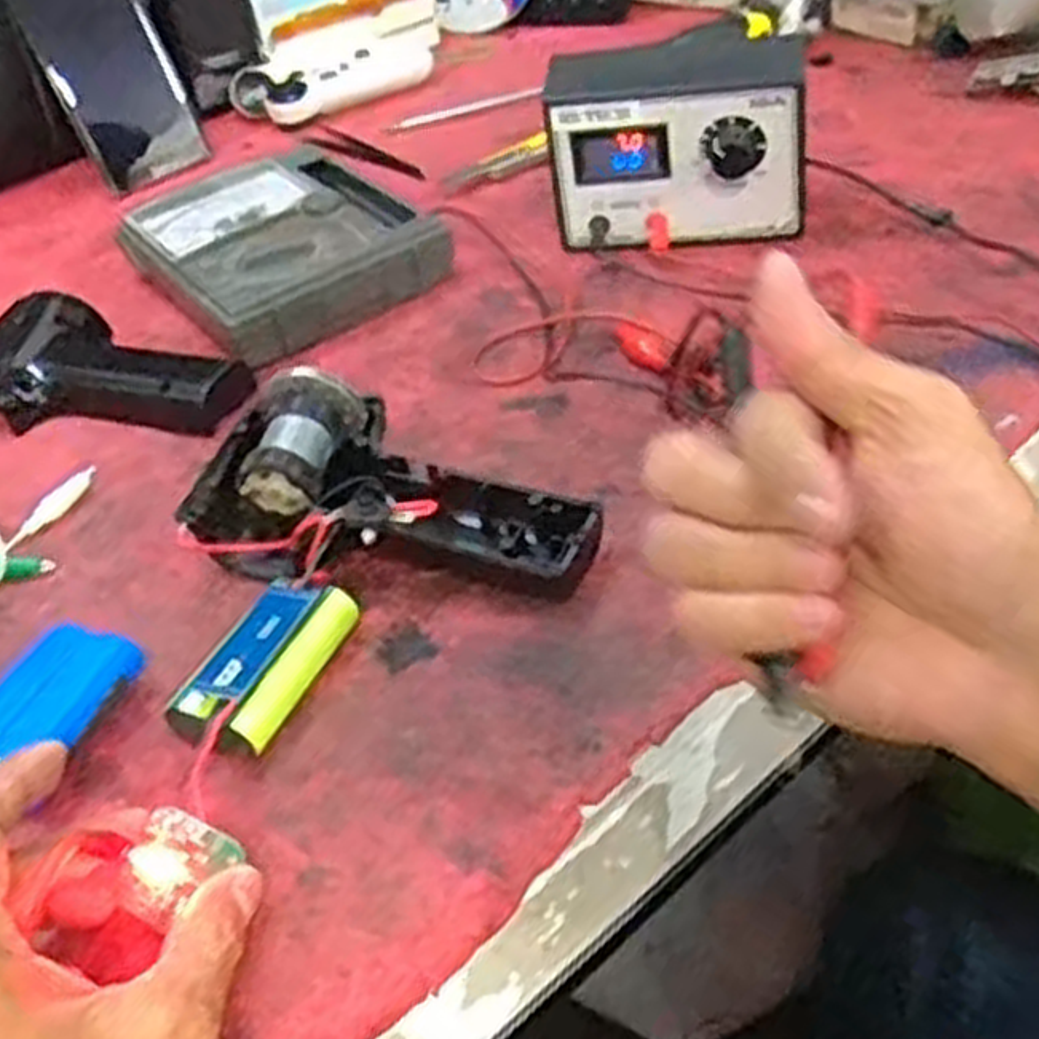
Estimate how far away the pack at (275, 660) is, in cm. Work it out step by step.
Edge pixels: (338, 586), (222, 747)
Actual size ~ 6.7 cm
Size in pixels = sqrt((338 - 222)**2 + (747 - 586)**2) = 198 px
Focal length ~ 1250 px
Depth = focal length * actual size / size in pixels = 1250 * 6.7 / 198 = 42.3 cm
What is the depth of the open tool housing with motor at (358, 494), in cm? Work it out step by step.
Edge pixels: (227, 434), (569, 598)
Actual size ~ 14.2 cm
Size in pixels = sqrt((569 - 227)**2 + (598 - 434)**2) = 379 px
Depth = focal length * actual size / size in pixels = 1250 * 14.2 / 379 = 46.8 cm
